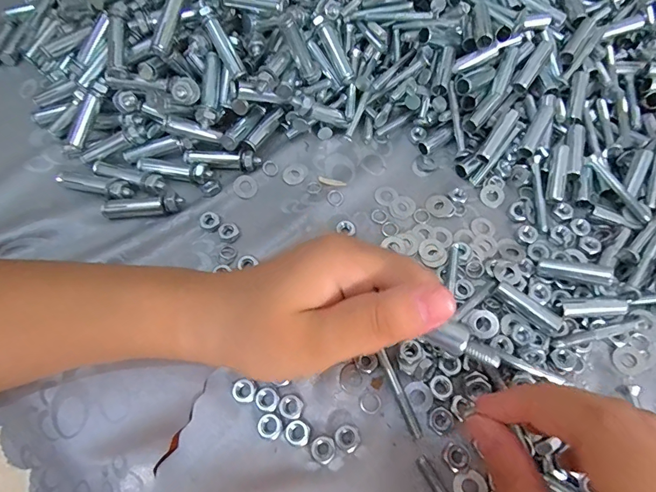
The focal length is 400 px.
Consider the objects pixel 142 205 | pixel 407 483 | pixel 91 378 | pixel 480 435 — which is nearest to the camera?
pixel 480 435

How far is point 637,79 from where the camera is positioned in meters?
0.304

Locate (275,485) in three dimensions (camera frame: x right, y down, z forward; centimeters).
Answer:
(-2.7, 12.5, 20.7)

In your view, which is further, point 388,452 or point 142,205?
point 142,205

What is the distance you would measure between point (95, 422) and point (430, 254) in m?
0.222

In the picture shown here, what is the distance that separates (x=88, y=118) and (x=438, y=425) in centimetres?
30.8

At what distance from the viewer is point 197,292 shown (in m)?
0.184

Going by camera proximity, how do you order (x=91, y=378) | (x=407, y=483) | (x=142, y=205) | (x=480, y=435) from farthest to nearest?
(x=142, y=205) > (x=91, y=378) > (x=407, y=483) > (x=480, y=435)

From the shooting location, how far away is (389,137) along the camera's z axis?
1.010 feet

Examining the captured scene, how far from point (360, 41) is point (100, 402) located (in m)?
0.321

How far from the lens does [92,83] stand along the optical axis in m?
0.285

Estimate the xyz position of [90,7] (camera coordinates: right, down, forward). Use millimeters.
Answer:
(-173, -173, 290)

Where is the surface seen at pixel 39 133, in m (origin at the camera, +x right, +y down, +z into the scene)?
(-0.226, -0.088, 0.311)

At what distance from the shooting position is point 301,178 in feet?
0.961

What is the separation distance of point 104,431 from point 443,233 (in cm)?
23.7

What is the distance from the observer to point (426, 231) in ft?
0.893

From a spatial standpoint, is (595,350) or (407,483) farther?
(595,350)

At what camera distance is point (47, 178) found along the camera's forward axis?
11.56 inches

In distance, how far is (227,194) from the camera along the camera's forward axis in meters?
0.284

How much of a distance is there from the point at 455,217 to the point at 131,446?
0.791 ft

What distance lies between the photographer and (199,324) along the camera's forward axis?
17.5 centimetres

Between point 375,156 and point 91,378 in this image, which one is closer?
point 91,378

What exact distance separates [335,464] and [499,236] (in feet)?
0.579
